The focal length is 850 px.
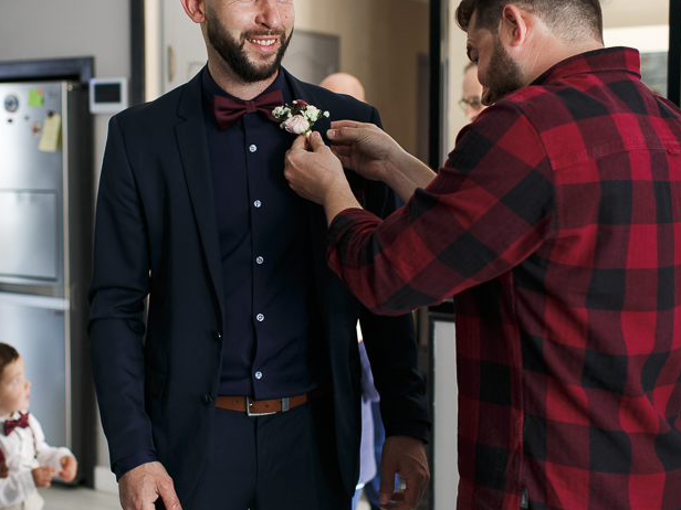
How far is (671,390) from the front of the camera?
46.3 inches

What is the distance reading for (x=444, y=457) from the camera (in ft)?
7.75

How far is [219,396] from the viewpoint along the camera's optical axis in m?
1.38

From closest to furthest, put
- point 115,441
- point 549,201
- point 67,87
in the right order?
point 549,201, point 115,441, point 67,87

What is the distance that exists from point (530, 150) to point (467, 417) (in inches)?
16.0

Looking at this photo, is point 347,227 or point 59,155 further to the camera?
point 59,155

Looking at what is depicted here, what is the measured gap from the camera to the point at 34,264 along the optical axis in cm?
397

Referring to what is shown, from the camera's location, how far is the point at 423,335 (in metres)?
5.77

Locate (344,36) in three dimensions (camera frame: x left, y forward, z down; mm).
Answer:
(-24, 5482, -1417)

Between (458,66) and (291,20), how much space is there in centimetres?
340

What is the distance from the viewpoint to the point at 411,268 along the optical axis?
3.63 feet

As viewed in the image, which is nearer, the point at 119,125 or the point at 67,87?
the point at 119,125

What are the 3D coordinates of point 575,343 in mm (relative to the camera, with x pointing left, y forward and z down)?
(-298, 1107, 113)

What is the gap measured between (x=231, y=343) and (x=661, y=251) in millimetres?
661

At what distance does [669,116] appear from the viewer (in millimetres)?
1169

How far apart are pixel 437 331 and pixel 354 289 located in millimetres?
1188

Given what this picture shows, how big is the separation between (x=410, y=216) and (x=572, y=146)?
217mm

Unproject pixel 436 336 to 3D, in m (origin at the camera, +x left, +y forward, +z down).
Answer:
(-0.26, 2.34, 0.22)

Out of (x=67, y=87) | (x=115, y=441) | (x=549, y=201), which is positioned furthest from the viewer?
(x=67, y=87)

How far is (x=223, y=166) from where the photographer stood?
142 cm

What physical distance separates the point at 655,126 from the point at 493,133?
223 millimetres

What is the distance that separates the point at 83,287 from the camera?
4.00 m

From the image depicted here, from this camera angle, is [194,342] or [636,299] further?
[194,342]
